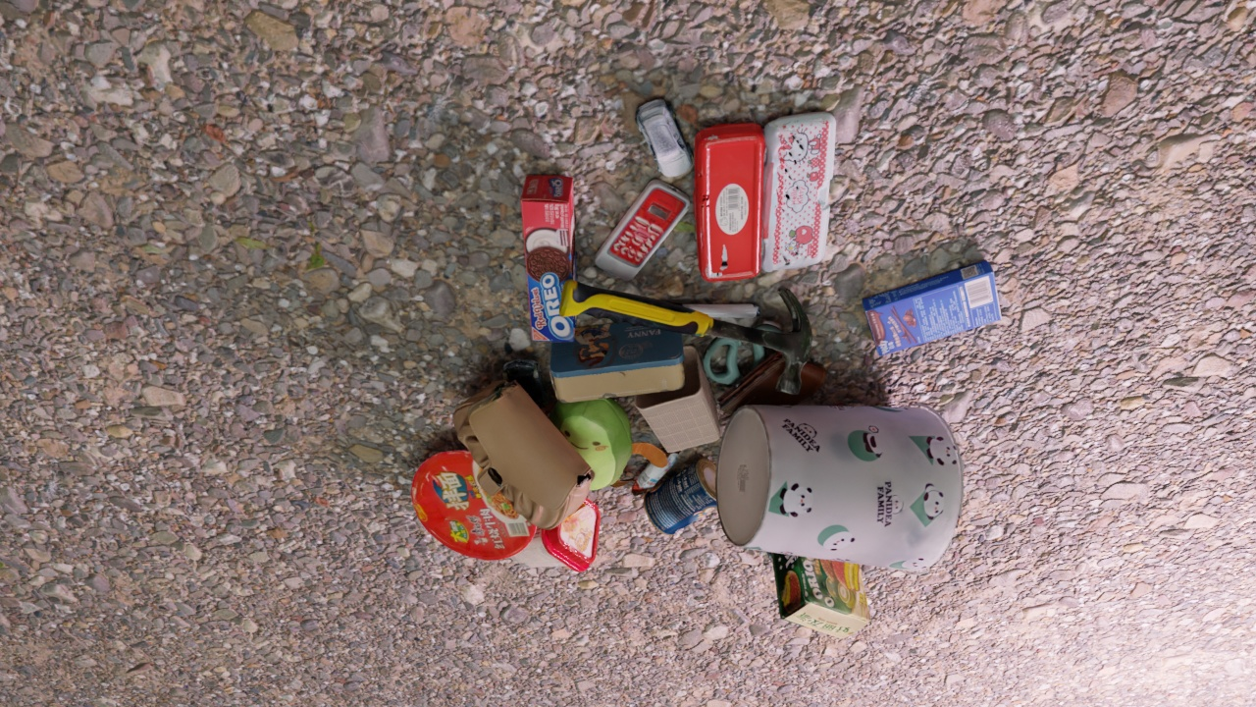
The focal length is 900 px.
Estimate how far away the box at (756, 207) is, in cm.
101.5
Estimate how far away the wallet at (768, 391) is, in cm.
120.3
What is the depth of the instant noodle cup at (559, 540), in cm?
136.7
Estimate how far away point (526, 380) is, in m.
1.190
